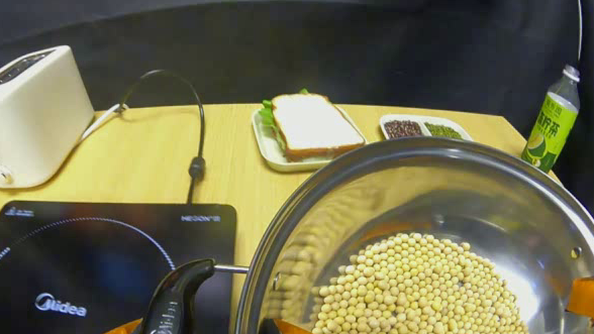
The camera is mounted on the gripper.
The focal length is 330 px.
Q1. What distance separates the spot at 358,254 from the camera, in cm?
A1. 21.6

Q2. Which is further off, the spot at 38,214 or the spot at 133,333?
A2. spot at 38,214

Q3. Guess how far the spot at 126,159 is from the lens. Give it in cm.
A3. 39.7

